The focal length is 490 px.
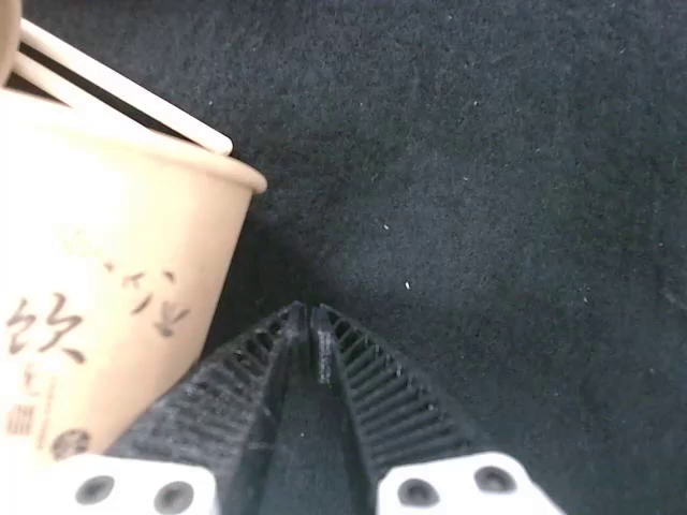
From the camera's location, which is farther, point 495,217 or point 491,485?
point 495,217

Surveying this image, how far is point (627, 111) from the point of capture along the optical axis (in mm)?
142

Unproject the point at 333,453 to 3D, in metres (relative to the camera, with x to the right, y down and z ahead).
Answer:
(-0.001, 0.057, 0.138)

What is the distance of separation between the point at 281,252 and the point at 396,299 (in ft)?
0.115

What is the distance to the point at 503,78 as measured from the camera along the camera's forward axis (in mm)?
138

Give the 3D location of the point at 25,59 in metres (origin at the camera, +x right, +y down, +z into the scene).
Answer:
(-0.086, -0.052, 0.134)

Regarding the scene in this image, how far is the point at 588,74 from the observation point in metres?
0.142

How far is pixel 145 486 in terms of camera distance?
7.4 cm

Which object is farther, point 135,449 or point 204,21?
point 204,21

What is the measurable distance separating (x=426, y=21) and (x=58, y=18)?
10.2cm

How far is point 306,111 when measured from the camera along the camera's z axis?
0.136m

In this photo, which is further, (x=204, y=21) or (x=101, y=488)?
(x=204, y=21)

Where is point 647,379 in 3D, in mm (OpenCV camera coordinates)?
(88, 37, 139)

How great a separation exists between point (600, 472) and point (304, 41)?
147mm

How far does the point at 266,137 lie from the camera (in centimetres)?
13.5

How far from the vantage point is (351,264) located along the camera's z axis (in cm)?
13.7

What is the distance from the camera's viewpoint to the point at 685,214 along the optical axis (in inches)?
5.45

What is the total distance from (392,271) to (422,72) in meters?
0.057

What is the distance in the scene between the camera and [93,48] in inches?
5.28

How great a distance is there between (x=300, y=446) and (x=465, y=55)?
0.120 m

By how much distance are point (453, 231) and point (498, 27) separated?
5.9cm
